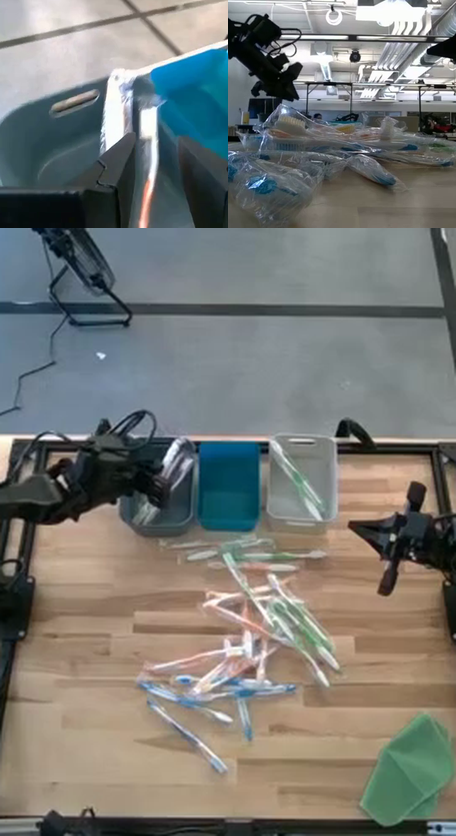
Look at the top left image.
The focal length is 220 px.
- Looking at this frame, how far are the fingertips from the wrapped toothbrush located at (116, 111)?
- 8.9 cm
